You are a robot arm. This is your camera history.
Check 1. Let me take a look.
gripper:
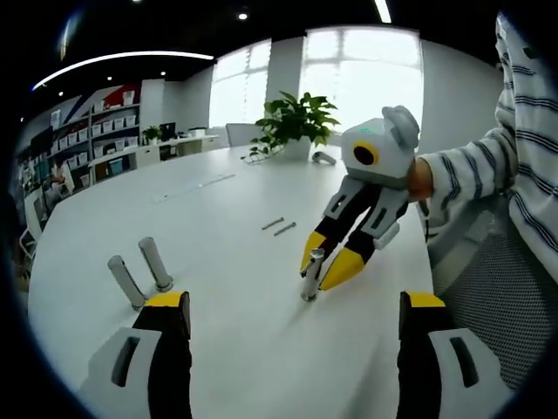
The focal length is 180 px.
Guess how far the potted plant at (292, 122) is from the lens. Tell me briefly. Estimated at 0.79 m.
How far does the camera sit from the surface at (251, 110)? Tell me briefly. 2.90 m or so.
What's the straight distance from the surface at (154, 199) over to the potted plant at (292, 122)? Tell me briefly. Looks like 0.67 m.
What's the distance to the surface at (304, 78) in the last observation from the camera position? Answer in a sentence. The surface at (304, 78) in the last observation sits about 2.17 m away.
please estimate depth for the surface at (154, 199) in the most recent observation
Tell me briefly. Roughly 0.38 m.
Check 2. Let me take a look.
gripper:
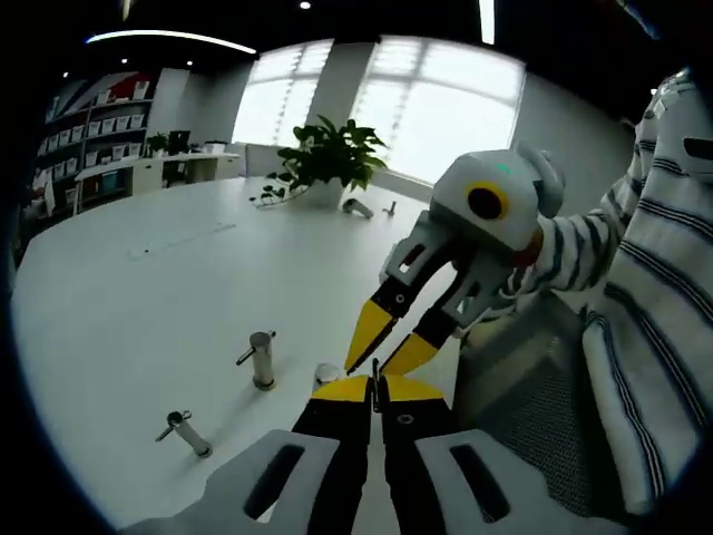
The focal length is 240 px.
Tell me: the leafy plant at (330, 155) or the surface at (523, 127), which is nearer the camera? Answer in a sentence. The nearer one is the leafy plant at (330, 155).
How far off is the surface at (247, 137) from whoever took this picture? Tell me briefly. 2.92 m, roughly.
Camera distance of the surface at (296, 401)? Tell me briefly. About 0.20 m.
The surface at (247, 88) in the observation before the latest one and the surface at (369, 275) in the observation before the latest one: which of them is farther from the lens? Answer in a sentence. That's the surface at (247, 88) in the observation before the latest one.
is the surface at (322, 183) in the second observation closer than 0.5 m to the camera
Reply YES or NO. NO
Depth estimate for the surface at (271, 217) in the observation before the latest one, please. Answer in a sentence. I'd say 0.34 m.
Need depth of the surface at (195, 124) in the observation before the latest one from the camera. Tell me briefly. 3.77 m or so.
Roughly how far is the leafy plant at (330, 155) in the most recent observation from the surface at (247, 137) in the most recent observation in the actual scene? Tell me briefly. 3.32 m
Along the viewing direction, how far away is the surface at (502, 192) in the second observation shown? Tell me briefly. Approximately 0.11 m.
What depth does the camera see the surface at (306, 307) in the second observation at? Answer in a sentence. I'd say 0.33 m.
